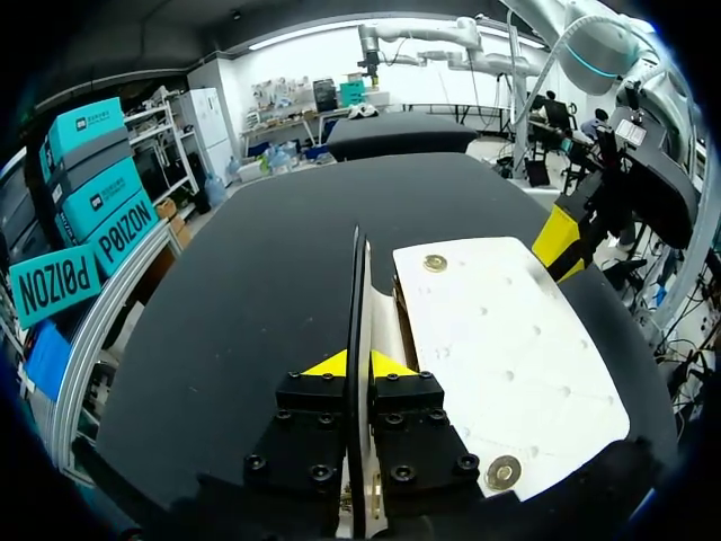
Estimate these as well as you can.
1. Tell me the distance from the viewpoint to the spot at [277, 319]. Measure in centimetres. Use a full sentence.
In camera coordinates, the spot at [277, 319] has a depth of 23.3cm.
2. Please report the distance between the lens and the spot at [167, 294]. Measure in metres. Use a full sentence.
The range from the camera to the spot at [167, 294] is 0.295m.
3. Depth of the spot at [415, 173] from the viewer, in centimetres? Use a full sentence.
The depth of the spot at [415, 173] is 48.9cm.
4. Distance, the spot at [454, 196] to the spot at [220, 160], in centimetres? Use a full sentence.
The vector from the spot at [454, 196] to the spot at [220, 160] has a length of 429.6cm.
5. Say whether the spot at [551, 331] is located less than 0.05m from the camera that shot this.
no
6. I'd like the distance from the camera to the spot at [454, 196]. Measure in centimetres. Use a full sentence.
The z-distance from the camera to the spot at [454, 196] is 38.2cm.
